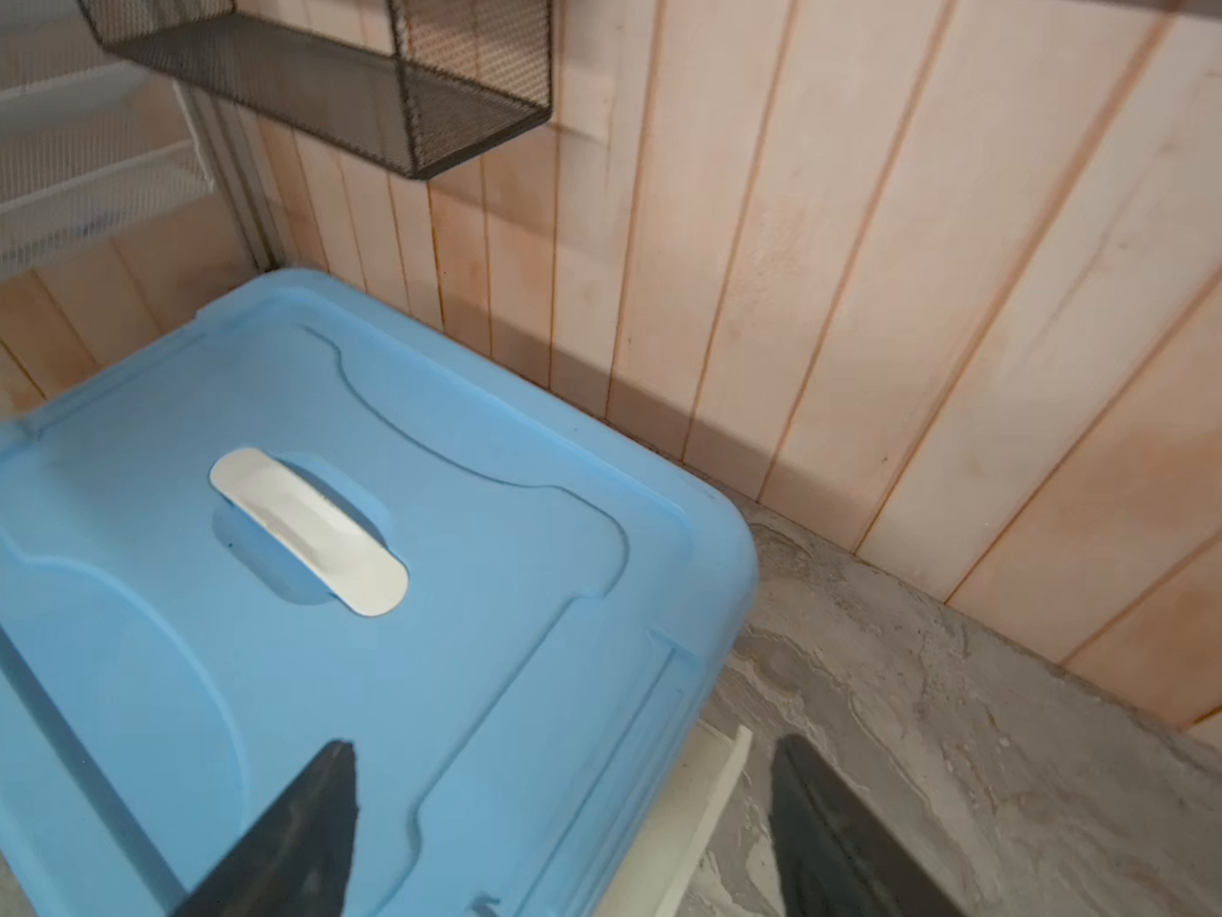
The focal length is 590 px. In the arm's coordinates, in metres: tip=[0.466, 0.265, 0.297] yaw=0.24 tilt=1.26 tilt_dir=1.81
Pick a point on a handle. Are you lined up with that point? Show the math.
Handle: pixel (257, 484)
Spot straight below the gripper: (558, 906)
Gap right in the image ~ -0.132 m
Gap up in the image ~ 0.142 m
Image right, in the arm's axes = (cos(yaw), sin(yaw)) = (cos(0.24), sin(0.24)) = (0.971, 0.238)
Image up, in the arm's axes = (-sin(yaw), cos(yaw)) = (-0.238, 0.971)
Move = gap right * image right + gap up * image up = -0.132 * (0.971, 0.238) + 0.142 * (-0.238, 0.971) = (-0.162, 0.106) m
Goal = tip + move = (0.466, 0.265) + (-0.162, 0.106) = (0.304, 0.371) m
Length of the move = sqrt((-0.162)**2 + 0.106**2) = 0.194 m
Lined up (within 0.02 m)? 0.194 >= 0.02, so no
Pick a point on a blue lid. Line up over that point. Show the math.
Blue lid: pixel (133, 658)
Spot straight below the gripper: (558, 906)
Gap right in the image ~ -0.153 m
Gap up in the image ~ 0.069 m
Image right, in the arm's axes = (cos(yaw), sin(yaw)) = (cos(0.24), sin(0.24)) = (0.971, 0.238)
Image up, in the arm's axes = (-sin(yaw), cos(yaw)) = (-0.238, 0.971)
Move = gap right * image right + gap up * image up = -0.153 * (0.971, 0.238) + 0.069 * (-0.238, 0.971) = (-0.165, 0.031) m
Goal = tip + move = (0.466, 0.265) + (-0.165, 0.031) = (0.301, 0.296) m
Length of the move = sqrt((-0.165)**2 + 0.031**2) = 0.168 m
Lined up already (within 0.02 m)? 0.168 >= 0.02, so no
